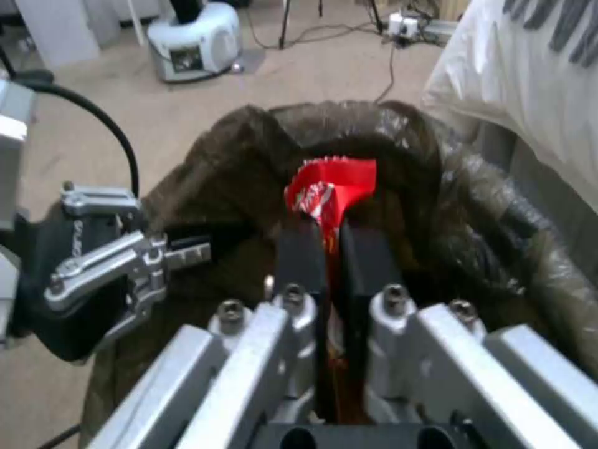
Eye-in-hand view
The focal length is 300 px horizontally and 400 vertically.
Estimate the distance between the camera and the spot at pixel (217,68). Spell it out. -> one hundred eighty-one centimetres
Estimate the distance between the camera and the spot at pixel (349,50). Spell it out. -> one hundred eighty-eight centimetres
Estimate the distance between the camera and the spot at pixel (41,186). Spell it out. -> one hundred twenty-three centimetres
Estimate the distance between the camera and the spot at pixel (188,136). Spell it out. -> one hundred thirty-eight centimetres
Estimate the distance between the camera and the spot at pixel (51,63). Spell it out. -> two hundred thirty-one centimetres
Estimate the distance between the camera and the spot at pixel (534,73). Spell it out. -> sixty-two centimetres
